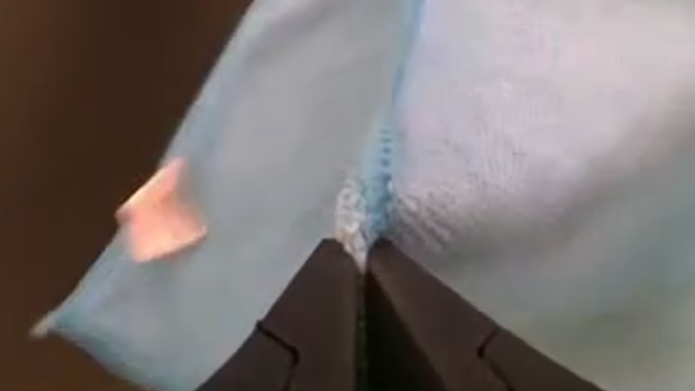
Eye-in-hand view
What is the depth value of the spot at 173,387? (in centimetres) Round it. Return JSON.
Answer: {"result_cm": 19}
What is the depth value of the spot at 521,383? (in centimetres) Round it. Return JSON.
Answer: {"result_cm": 7}
What is the depth value of the spot at 199,185? (in centimetres) Round it. Return JSON.
Answer: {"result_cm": 21}
What is the depth value of the spot at 287,87? (in centimetres) Round it. Return JSON.
Answer: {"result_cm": 21}
What is the depth value of the spot at 16,149? (in centimetres) Round it. Return JSON.
Answer: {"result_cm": 23}
What is the depth value of the spot at 351,316? (in centimetres) Round it. Return JSON.
Answer: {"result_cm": 8}
From the spot at 287,87, how far is the spot at 521,383? (in centimetres) Round it. Return JSON.
Answer: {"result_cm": 16}
